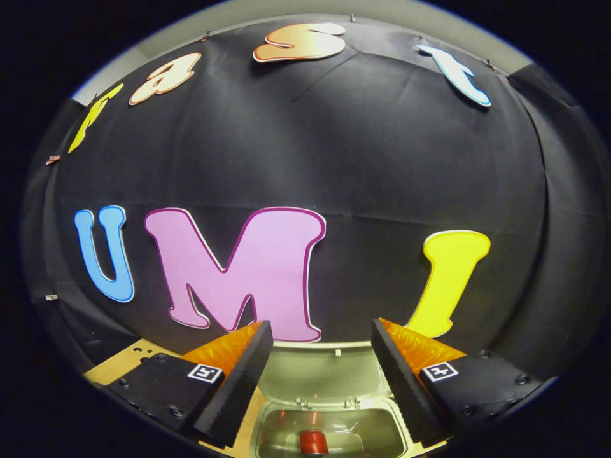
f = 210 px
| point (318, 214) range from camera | 30 cm |
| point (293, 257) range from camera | 32 cm |
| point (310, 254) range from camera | 32 cm |
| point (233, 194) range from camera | 30 cm |
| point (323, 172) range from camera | 29 cm |
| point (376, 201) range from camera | 30 cm |
